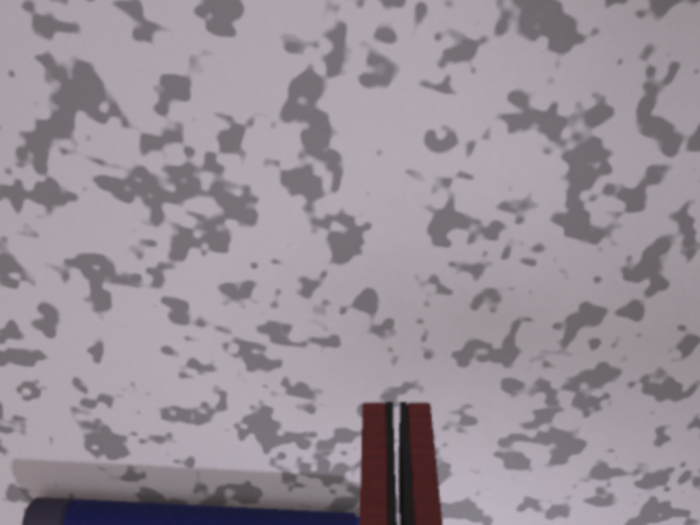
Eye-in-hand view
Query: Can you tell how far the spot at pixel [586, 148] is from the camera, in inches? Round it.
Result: About 6 inches
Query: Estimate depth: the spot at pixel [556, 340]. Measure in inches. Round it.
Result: About 6 inches
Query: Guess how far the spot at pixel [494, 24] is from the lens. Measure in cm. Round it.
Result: About 13 centimetres
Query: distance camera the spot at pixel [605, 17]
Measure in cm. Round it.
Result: About 13 centimetres
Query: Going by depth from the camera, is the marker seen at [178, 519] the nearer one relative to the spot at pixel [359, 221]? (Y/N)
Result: N
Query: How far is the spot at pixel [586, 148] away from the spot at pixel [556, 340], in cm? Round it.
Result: About 4 centimetres
